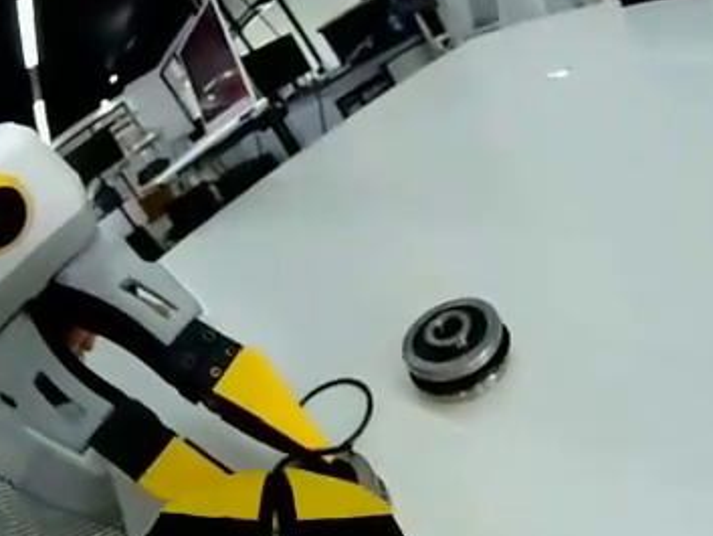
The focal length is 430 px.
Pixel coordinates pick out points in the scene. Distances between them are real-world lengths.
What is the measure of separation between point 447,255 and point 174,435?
0.605ft

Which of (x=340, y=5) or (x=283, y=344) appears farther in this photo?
(x=340, y=5)

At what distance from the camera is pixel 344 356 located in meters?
0.219

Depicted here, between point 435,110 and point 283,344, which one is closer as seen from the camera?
point 283,344

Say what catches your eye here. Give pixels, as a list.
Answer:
- thin black rubber ring [338, 387]

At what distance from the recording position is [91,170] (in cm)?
282.8

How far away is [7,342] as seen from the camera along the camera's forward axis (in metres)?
0.115

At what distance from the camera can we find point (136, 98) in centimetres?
415.2

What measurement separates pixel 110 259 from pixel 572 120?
36.2cm

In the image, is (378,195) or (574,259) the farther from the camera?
(378,195)

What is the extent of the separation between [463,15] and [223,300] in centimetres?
242.8

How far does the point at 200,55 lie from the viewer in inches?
31.60

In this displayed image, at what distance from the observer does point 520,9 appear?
1.941 m

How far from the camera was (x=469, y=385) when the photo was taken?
15.5 centimetres

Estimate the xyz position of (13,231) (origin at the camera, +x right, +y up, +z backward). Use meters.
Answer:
(-0.110, 0.012, -0.106)

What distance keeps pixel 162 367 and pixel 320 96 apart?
2.072m

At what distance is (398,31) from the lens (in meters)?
2.262

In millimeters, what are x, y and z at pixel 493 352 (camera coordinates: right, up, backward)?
(53, -32, -154)
